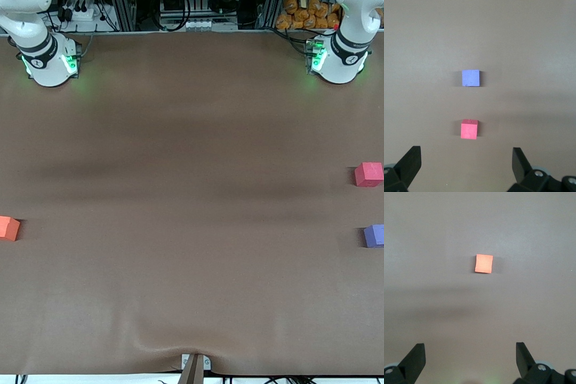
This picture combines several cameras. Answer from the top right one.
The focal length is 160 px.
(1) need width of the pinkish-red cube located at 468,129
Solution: approx. 6.2 centimetres
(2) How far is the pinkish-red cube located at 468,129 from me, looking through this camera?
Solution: approx. 58.7 centimetres
